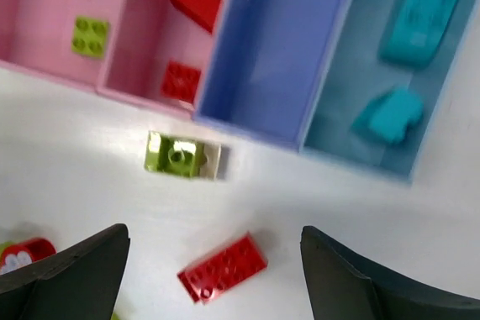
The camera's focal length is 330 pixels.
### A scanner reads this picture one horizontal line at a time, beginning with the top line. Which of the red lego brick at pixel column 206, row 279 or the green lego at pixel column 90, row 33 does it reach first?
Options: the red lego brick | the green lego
the green lego

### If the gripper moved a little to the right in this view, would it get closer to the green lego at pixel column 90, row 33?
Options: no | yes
no

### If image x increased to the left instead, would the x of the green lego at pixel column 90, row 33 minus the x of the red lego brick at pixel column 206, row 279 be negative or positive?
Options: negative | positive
positive

